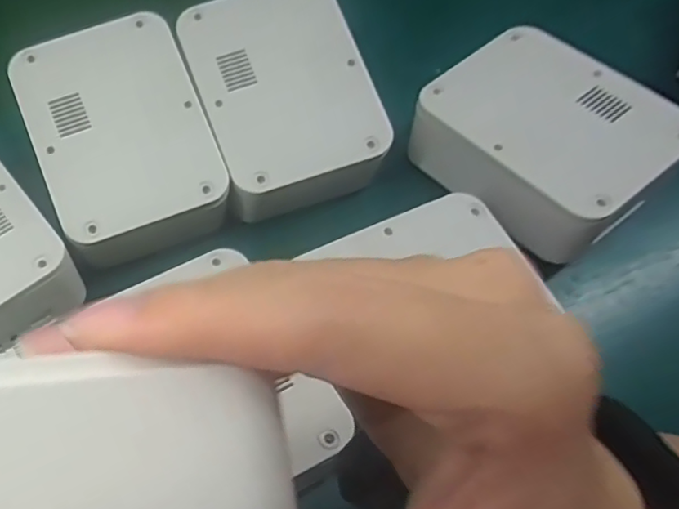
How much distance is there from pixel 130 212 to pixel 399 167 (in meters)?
0.182

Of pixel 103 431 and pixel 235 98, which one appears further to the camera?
pixel 235 98

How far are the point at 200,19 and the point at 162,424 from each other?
33.9 centimetres

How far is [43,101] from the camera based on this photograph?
1.079 ft

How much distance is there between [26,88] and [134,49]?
6.7 centimetres

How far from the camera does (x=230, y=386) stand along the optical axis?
9.0cm

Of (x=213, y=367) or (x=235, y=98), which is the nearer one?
(x=213, y=367)

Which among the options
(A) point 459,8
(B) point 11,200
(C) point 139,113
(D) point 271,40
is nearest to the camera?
(B) point 11,200

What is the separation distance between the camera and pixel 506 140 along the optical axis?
14.50 inches

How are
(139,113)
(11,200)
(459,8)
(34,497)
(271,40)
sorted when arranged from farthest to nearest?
1. (459,8)
2. (271,40)
3. (139,113)
4. (11,200)
5. (34,497)

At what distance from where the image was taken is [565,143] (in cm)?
36.9

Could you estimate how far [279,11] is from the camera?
383 millimetres

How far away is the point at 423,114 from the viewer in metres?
0.386

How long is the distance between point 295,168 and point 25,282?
0.162 m

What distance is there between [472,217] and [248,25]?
0.572 ft

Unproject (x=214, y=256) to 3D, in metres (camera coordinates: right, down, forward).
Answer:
(-0.068, 0.001, 0.316)

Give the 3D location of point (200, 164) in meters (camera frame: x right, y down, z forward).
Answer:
(-0.080, -0.051, 0.338)

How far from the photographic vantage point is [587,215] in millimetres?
344

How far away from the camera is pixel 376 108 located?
0.374 m

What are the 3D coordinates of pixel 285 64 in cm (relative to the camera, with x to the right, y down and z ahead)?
(-3.5, -11.1, 37.2)

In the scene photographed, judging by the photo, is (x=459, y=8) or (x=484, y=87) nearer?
(x=484, y=87)

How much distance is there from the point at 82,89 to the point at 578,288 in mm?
316

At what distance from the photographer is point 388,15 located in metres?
0.603
